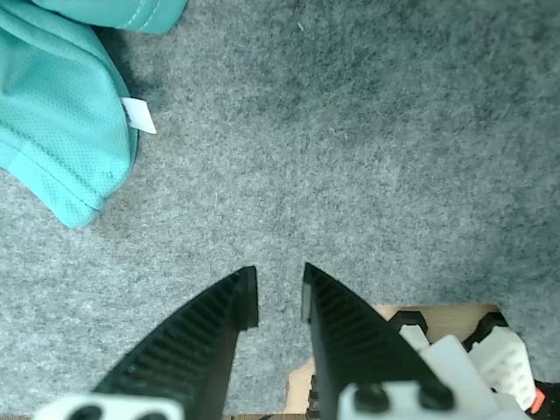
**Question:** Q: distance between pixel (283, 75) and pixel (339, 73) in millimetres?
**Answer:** Approximately 24 millimeters

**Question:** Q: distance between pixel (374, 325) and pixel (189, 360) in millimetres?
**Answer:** Approximately 47 millimeters

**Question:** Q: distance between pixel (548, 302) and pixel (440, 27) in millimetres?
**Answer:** Approximately 167 millimeters

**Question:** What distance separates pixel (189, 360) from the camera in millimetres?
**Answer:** Approximately 89 millimeters

